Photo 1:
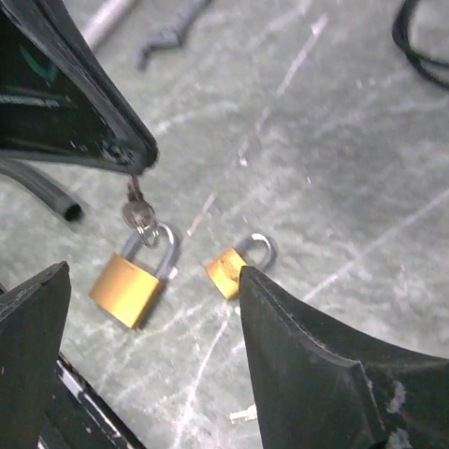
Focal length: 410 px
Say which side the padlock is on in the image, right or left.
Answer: Left
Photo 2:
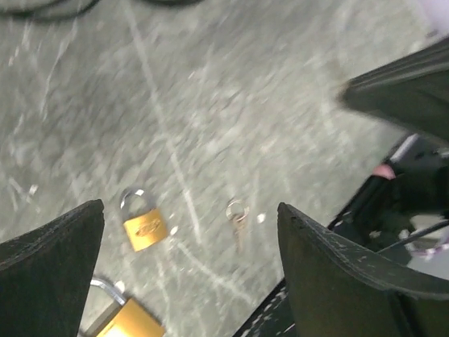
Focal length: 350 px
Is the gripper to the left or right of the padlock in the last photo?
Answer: Right
